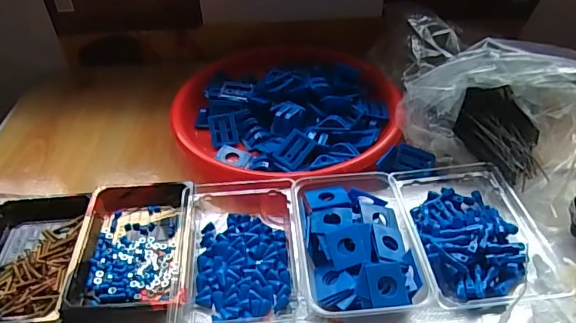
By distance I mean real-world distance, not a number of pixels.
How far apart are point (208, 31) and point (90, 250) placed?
42.8cm

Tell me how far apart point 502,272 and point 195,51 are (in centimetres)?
56.9

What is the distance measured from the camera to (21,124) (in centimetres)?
66.4

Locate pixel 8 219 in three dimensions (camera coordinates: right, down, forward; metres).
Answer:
(-0.305, 0.063, 0.519)

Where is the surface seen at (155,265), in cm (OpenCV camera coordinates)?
(-13.2, 10.4, 47.4)

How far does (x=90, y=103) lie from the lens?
713 mm

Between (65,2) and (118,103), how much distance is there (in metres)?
0.187

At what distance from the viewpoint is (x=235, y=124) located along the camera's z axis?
0.629 metres

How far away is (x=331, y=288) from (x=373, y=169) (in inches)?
6.24

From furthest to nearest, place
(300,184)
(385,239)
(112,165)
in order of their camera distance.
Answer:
(112,165) > (300,184) > (385,239)

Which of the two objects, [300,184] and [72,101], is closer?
[300,184]

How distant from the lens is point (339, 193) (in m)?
0.504

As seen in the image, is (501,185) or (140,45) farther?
(140,45)

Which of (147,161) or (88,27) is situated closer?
(147,161)

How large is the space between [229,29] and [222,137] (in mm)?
251

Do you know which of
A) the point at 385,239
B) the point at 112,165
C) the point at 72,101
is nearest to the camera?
the point at 385,239

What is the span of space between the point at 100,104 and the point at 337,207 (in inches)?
16.52

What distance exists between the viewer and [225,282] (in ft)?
1.483

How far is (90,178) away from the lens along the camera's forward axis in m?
0.585

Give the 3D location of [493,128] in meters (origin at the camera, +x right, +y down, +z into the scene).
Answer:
(0.242, -0.039, 0.558)

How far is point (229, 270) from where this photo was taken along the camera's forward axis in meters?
0.462

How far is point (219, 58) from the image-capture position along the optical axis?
78.9 centimetres

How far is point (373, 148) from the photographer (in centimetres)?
56.3
